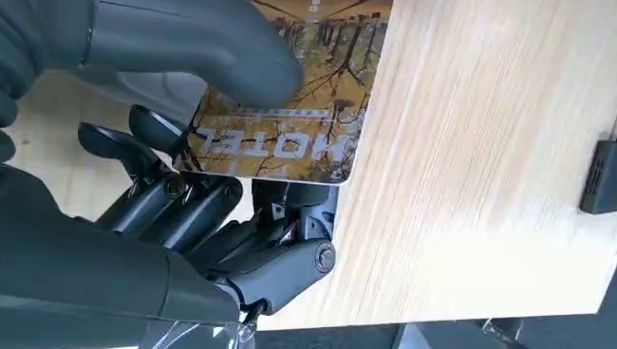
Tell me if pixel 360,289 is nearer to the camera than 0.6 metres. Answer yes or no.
Yes.
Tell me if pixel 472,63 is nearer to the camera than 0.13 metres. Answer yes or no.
No.
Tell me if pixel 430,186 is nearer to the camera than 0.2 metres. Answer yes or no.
No.
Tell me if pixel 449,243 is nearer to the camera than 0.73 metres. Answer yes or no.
Yes.
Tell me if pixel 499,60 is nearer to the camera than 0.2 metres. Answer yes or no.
No.
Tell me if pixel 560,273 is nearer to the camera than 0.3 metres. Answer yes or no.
No.
